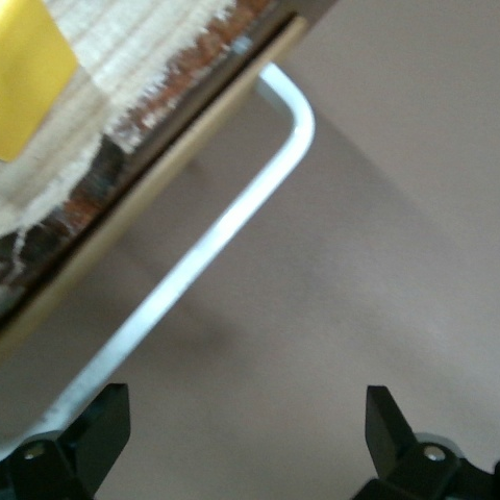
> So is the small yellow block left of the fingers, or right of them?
left
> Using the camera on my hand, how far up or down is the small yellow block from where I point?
up: 125 millimeters
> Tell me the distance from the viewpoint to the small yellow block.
125 millimeters
